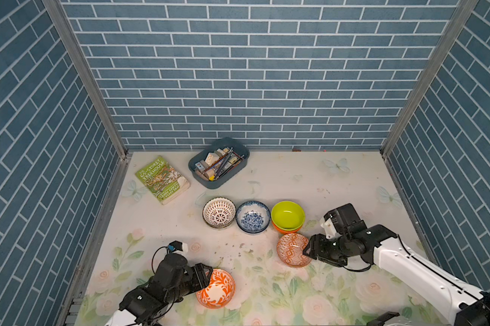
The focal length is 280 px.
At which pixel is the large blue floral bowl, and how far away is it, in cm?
(252, 217), 98.8 cm
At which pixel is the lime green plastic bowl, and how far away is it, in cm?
(287, 216), 98.5 cm
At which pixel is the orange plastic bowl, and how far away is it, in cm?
(280, 230), 91.7 cm
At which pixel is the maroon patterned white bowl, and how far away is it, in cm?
(218, 212), 99.5 cm
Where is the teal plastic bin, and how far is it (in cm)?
(224, 161), 116.0 cm
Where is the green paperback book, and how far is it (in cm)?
(165, 184), 107.7 cm
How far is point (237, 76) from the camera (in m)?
0.991
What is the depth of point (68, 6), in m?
0.817
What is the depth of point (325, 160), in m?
1.204
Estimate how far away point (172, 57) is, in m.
0.937
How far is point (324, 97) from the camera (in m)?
1.068
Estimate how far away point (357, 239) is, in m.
0.619
